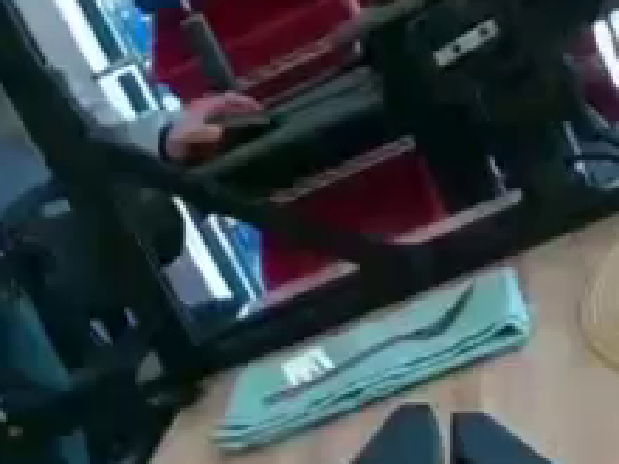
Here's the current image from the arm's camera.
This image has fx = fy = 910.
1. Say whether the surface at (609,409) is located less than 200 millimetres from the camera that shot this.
nope
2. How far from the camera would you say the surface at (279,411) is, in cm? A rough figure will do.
around 65 centimetres
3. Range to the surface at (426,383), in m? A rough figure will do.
around 0.60 metres
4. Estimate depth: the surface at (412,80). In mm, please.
around 575 millimetres
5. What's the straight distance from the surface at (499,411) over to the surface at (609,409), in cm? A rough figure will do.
around 7 centimetres
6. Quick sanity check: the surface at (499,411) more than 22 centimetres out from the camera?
yep
